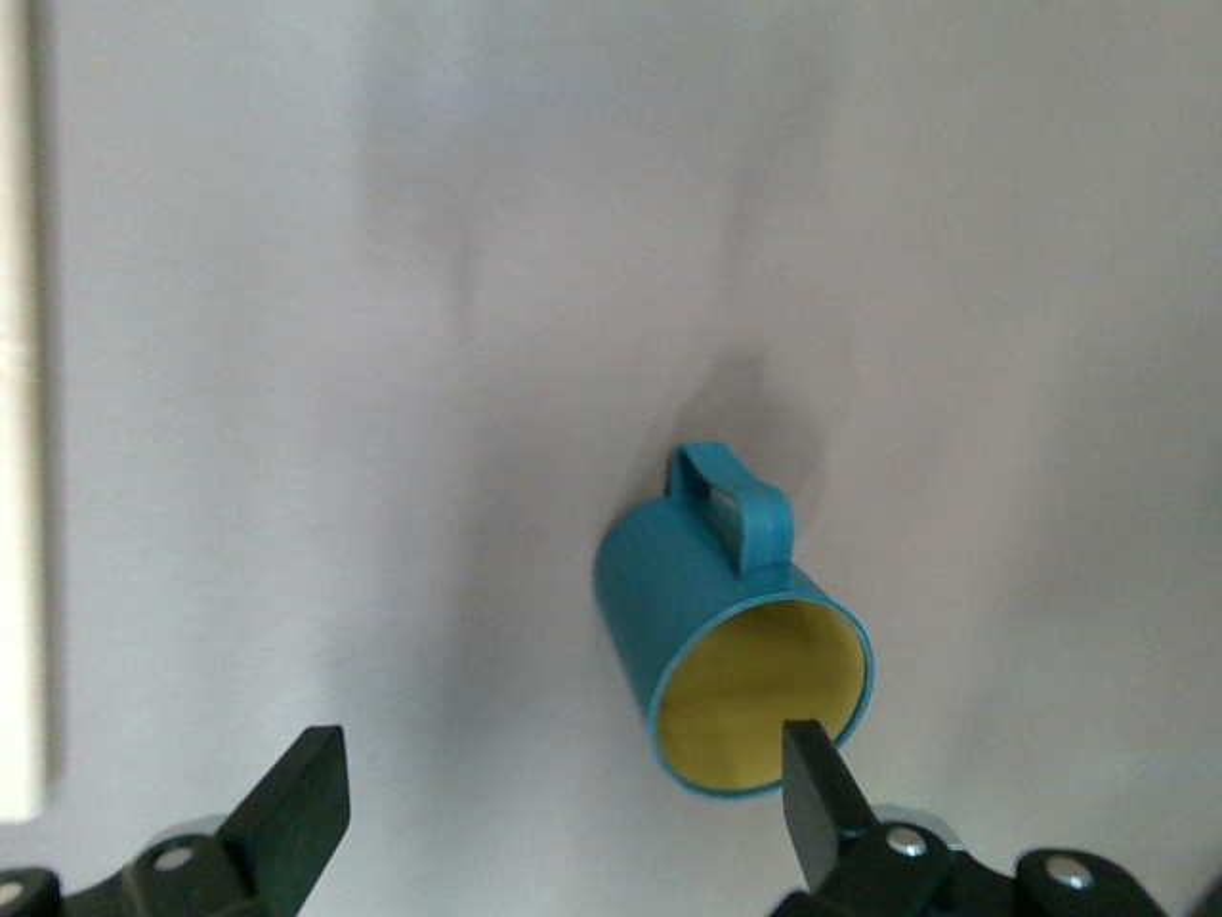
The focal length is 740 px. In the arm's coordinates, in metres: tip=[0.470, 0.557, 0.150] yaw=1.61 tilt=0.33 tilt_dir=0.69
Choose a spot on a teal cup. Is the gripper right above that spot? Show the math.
Teal cup: at (697, 619)
Going straight down, the gripper lands at: (511, 486)
Error right in the picture ≈ 0.047 m
Error up in the picture ≈ -0.009 m
Picture right, in the arm's axes = (cos(yaw), sin(yaw)) = (cos(1.61), sin(1.61)) = (-0.039, 0.999)
Picture up, in the arm's axes = (-sin(yaw), cos(yaw)) = (-0.999, -0.039)
Move = error right × picture right + error up × picture up = 0.047 × (-0.039, 0.999) + (-0.009) × (-0.999, -0.039) = (0.007, 0.047) m
New position = tip + move = (0.470, 0.557) + (0.007, 0.047) = (0.477, 0.604) m
Length of the move = √(0.007² + 0.047²) = 0.048 m
Lined up (within 0.02 m)? 0.048 ≥ 0.02, so no
